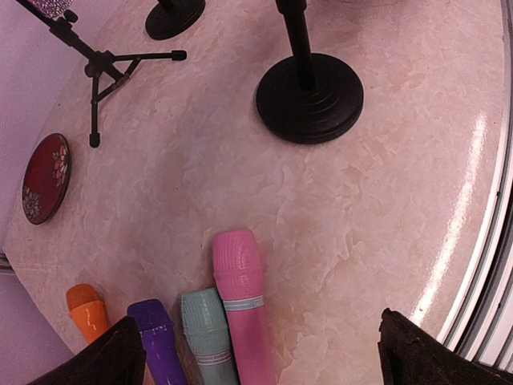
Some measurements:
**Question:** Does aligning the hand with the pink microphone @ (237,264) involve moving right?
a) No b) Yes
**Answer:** a

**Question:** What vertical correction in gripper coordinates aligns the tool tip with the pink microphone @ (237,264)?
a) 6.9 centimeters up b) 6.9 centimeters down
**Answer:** b

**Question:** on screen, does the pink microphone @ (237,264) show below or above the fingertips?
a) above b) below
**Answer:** a

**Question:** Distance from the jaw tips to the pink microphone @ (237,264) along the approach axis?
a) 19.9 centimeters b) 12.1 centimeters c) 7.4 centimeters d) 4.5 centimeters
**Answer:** b

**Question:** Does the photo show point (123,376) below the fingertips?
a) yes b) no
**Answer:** a

